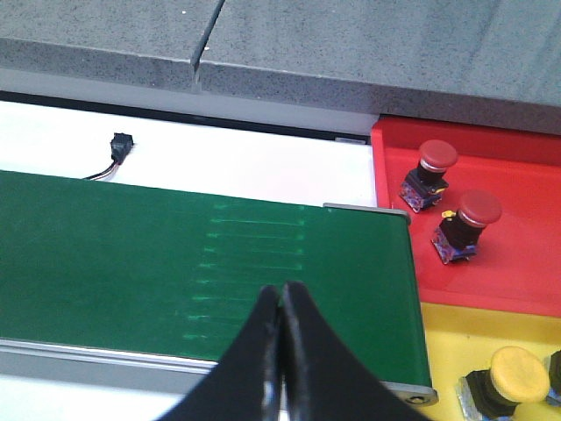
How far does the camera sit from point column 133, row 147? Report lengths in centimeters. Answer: roughly 52.2 cm
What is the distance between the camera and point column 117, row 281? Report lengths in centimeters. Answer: roughly 32.5 cm
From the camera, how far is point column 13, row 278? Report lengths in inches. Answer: roughly 12.7 in
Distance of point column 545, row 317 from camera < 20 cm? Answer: no
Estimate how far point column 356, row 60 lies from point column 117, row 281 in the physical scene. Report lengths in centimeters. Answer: roughly 36.0 cm
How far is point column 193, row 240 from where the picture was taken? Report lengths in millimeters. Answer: roughly 354 mm
